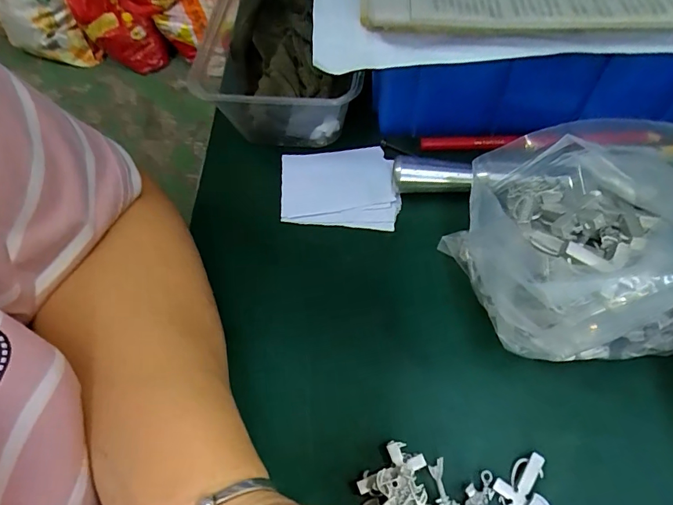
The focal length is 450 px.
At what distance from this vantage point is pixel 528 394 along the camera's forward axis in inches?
9.18

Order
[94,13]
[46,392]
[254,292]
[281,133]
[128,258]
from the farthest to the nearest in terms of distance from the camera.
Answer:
[94,13], [281,133], [254,292], [128,258], [46,392]

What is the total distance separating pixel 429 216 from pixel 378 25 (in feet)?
0.39

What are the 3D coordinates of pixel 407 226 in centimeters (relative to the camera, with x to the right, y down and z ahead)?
(4.7, -1.7, 29.7)

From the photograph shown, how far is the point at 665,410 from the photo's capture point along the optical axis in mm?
230

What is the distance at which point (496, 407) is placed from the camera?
231mm

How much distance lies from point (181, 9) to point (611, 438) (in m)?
2.64

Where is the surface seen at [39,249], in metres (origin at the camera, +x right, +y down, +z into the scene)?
(-0.127, -0.001, 0.193)

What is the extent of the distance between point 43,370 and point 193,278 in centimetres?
8.2

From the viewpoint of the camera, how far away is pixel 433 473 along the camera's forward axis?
21.5 centimetres

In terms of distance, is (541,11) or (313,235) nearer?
(541,11)

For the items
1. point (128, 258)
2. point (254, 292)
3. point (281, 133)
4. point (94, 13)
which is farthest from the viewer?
point (94, 13)

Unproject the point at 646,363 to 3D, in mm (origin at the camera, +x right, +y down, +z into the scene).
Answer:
(165, 59, 239)

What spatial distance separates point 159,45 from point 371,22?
2.24 meters

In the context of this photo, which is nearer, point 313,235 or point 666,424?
point 666,424

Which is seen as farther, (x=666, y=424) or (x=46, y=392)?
(x=666, y=424)

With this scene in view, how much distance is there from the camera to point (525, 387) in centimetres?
23.4

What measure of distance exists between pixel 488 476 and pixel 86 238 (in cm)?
22.3

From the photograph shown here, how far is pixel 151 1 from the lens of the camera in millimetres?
2160

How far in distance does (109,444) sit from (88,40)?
7.408 ft

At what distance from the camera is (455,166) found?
29.0 cm

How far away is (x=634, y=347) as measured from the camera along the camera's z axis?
226 mm

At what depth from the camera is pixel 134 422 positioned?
0.18 m
